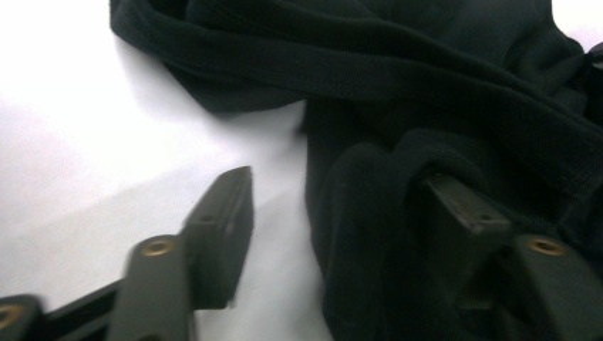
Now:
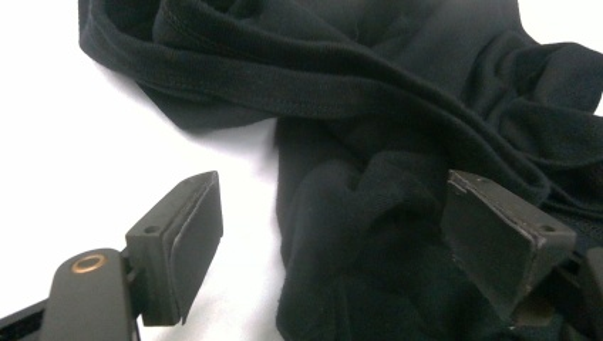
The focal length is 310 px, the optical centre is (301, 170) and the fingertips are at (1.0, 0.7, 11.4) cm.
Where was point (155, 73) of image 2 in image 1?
[188, 53]
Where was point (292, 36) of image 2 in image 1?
[331, 13]
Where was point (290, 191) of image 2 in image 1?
[319, 179]
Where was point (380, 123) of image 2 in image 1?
[414, 109]
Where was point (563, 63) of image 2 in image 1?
out of view
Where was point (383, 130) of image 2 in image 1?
[418, 119]
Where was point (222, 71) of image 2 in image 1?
[257, 51]
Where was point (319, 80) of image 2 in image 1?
[358, 59]
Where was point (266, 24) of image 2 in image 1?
[302, 6]
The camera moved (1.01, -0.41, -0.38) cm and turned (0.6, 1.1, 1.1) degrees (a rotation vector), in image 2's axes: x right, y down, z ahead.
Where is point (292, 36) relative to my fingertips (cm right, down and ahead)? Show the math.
Match in image 1: (331, 13)
Lens distortion: small
With the camera's turn undone = (331, 13) rotated by (-0.6, -1.1, -1.1) degrees = (322, 17)
Shift in x = 322 - 292 = 30 px
Pixels from centre = 322 - 301 = 21 px
Depth = (focal length * move right - pixels from centre * move ahead) / shift = (310 * 1.01 - 21 * (-0.38)) / 30 = (313.1 - (-7.98)) / 30 = 321.08 / 30 = 10.7 cm
Right of the camera = (x - centre x) * depth / focal length = (292 - 301) * 10.7 / 310 = -0.3 cm
Down from the camera = (y - centre y) * depth / focal length = (36 - 170) * 10.7 / 310 = -4.6 cm
Offset = (right, down, depth) - fingertips = (-0.3, -4.6, 10.7) - (1.0, 0.7, 11.4) = (-1.3, -5.3, -0.7) cm
Between the fingers? no
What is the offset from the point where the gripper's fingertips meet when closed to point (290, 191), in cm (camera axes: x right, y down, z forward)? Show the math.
Match in image 1: (319, 179)
Lens distortion: small
With the camera's turn undone = (319, 179) rotated by (-0.6, -1.1, -1.1) degrees = (313, 182)
Shift in x = 313 - 290 = 23 px
Pixels from centre = 313 - 301 = 12 px
Depth = (focal length * move right - pixels from centre * move ahead) / shift = (310 * 1.01 - 12 * (-0.38)) / 23 = (313.1 - (-4.56)) / 23 = 317.66 / 23 = 13.8 cm
Right of the camera = (x - centre x) * depth / focal length = (290 - 301) * 13.8 / 310 = -0.5 cm
Down from the camera = (y - centre y) * depth / focal length = (191 - 170) * 13.8 / 310 = 0.9 cm
Offset = (right, down, depth) - fingertips = (-0.5, 0.9, 13.8) - (1.0, 0.7, 11.4) = (-1.5, 0.2, 2.4) cm
Between the fingers? no
